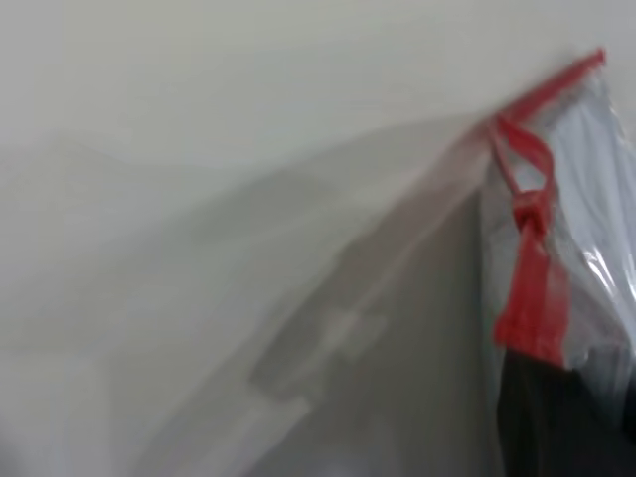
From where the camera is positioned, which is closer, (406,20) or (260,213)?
(260,213)

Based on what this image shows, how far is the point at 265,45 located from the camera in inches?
6.46

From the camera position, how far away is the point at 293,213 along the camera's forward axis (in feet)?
0.498

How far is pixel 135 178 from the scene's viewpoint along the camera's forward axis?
0.122 metres

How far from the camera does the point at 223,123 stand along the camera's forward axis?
14.4 cm

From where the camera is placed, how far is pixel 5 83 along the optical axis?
10.9 centimetres

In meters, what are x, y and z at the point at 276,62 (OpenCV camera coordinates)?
(-0.013, -0.050, 0.165)

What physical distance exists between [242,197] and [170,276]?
29mm

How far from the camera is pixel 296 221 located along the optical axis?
152 millimetres

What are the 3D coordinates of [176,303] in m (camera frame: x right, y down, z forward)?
(-0.029, 0.011, 0.120)

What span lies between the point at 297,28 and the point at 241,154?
5.4 centimetres

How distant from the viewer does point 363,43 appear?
19.9 centimetres

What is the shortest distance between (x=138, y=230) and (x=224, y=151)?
3.2cm

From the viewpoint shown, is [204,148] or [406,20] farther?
[406,20]

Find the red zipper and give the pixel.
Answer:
(532, 288)

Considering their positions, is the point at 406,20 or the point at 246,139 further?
the point at 406,20

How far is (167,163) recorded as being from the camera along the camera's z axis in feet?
0.423
